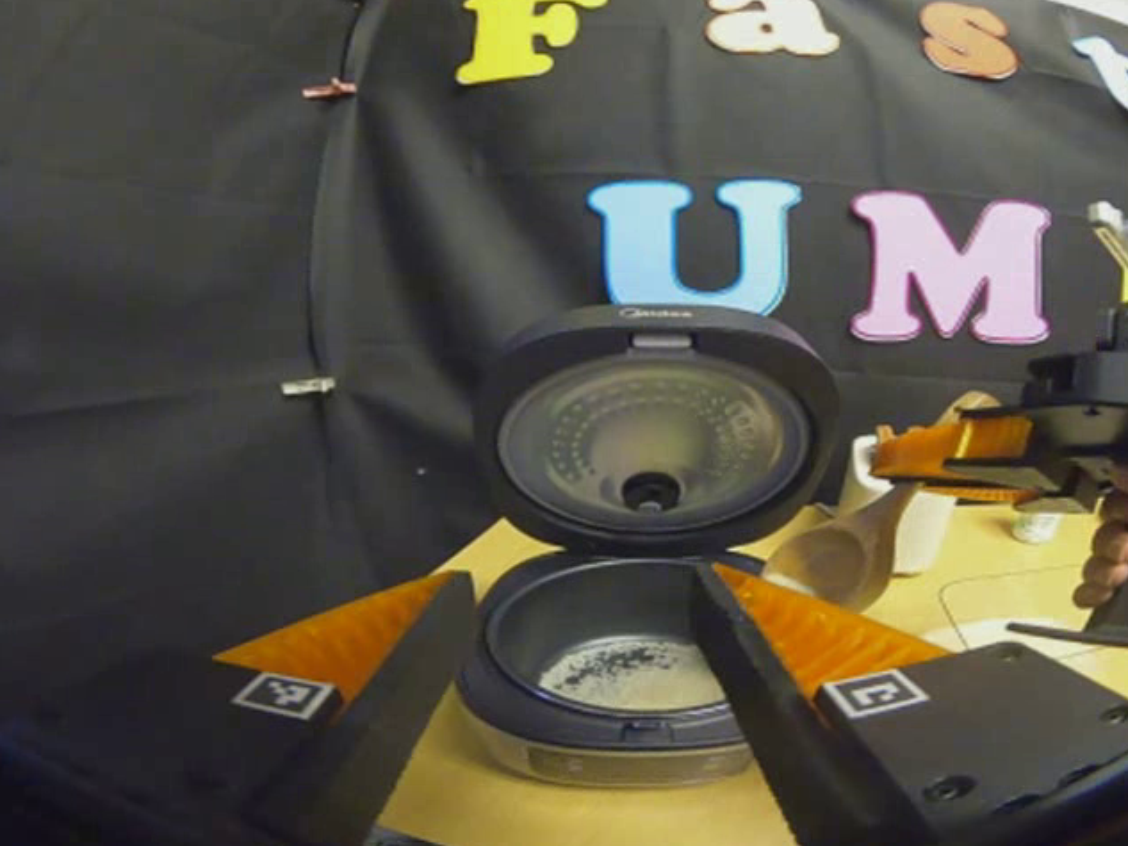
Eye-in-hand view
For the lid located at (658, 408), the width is 23.6 cm.
